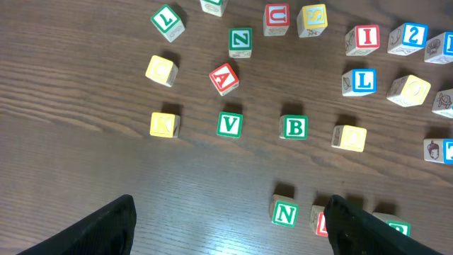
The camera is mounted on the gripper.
Which way the small wooden cube seen at (362, 36) moves to reach the yellow block seen at (163, 120), left or right in the image: left.
To get to the spot where the yellow cube seen at (350, 135) is, the small wooden cube seen at (362, 36) should go, by the camera's axes, 1.9cm left, 12.7cm down and 0.3cm back.
The yellow block seen at (163, 120) is the target; the vertical direction the small wooden cube seen at (362, 36) needs to travel in the image is down.
